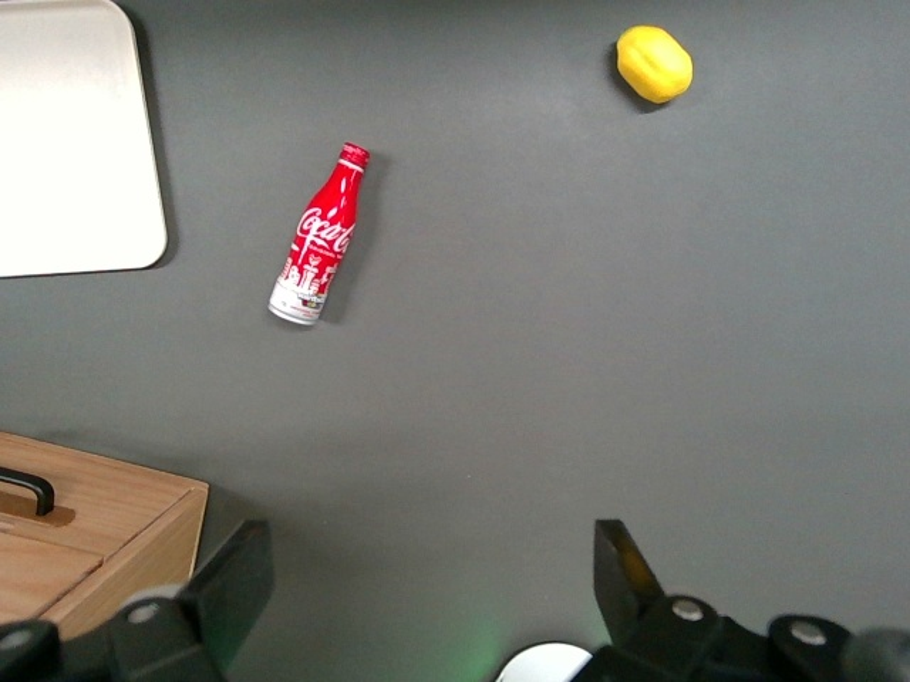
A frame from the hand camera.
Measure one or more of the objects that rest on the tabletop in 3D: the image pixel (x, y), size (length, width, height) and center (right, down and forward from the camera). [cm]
- yellow lemon: [649, 58], [8.0, 5.2, 4.9], [19.1, -27.1, 53.9] cm

